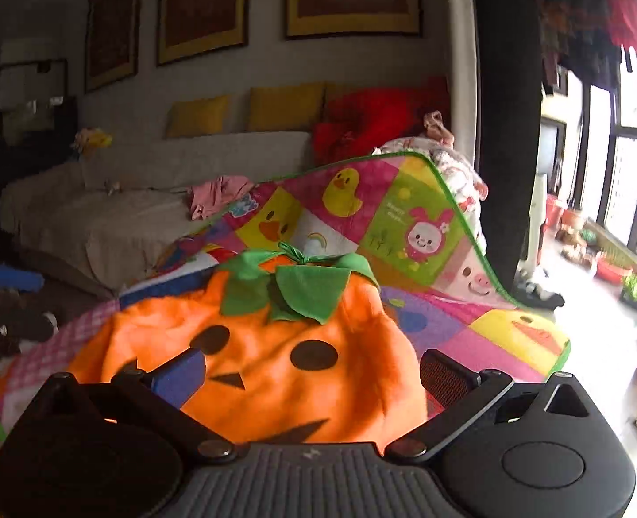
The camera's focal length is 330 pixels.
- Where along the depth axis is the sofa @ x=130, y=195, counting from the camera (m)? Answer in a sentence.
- Measured from the camera, the sofa @ x=130, y=195 is 1.53 m away.
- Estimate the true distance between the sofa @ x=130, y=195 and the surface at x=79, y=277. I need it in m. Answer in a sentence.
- In the real scene, the sofa @ x=130, y=195 and the surface at x=79, y=277 are separated by 0.51 m, point to point.
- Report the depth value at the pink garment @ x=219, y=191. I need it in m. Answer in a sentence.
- The camera sees the pink garment @ x=219, y=191 at a depth of 1.21 m.
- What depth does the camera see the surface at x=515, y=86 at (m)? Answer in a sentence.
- The range from the camera to the surface at x=515, y=86 is 0.91 m.
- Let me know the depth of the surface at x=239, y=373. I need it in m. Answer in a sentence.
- The surface at x=239, y=373 has a depth from the camera of 0.32 m.
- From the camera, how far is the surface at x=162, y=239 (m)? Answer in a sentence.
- The range from the camera to the surface at x=162, y=239 is 1.03 m.
